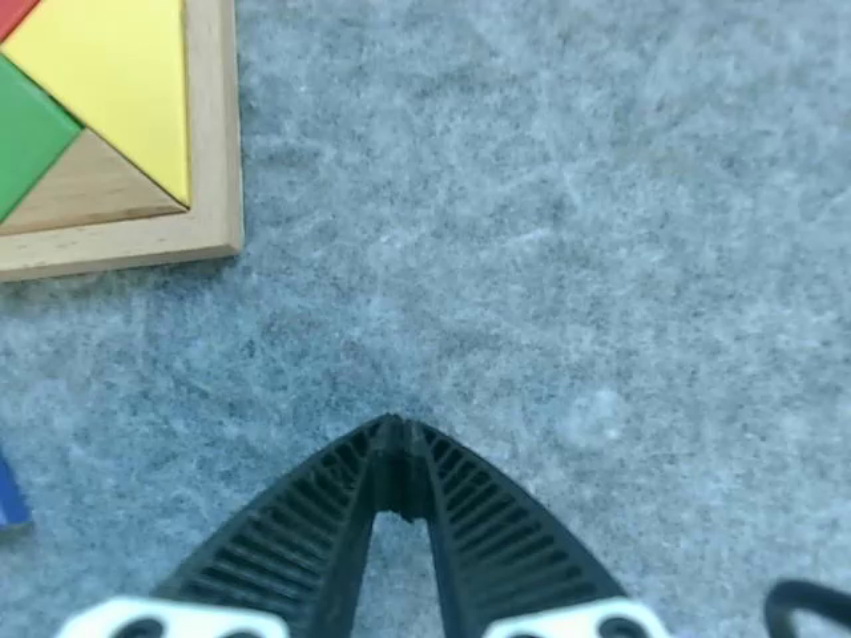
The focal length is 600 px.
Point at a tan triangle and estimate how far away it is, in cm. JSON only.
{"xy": [93, 186], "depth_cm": 14.5}
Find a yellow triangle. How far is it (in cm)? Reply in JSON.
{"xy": [108, 56], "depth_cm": 14.9}
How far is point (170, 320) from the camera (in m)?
0.147
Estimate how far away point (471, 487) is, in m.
0.102
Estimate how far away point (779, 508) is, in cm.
12.7
